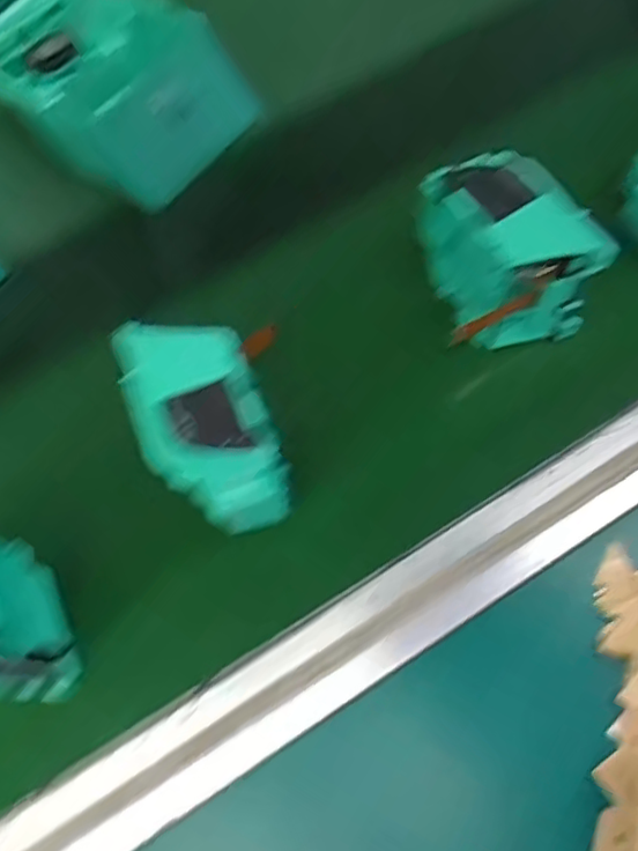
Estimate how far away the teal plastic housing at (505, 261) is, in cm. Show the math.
Edges: (421, 248), (619, 248)
Physical size ≈ 9.2 cm
Size in pixels = 619 - 421 = 198 px
Focal length ≈ 730 px
Depth = focal length × physical size / size in pixels = 730 × 9.2 / 198 = 33.9 cm
